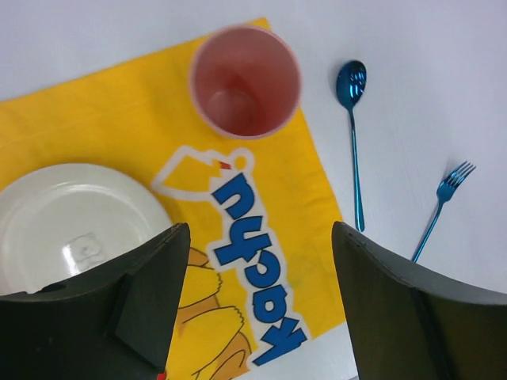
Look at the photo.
Operator: Suppose this photo were printed on window glass so it reads correctly from indoors. Seen from indoors, is the spoon located at <351, 81> to the left or right of the pink cup located at <245, 77>? Format: JSON
Robot: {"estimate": "right"}
Operator: Is it accurate to tell a viewer of this photo that the spoon located at <351, 81> sits on the left side of the pink cup located at <245, 77>? Format: JSON
Robot: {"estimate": "no"}
Operator: Turning the picture 90 degrees clockwise into portrait, which half would hold the white plate located at <71, 217>, the top or bottom? Format: JSON
Robot: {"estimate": "top"}
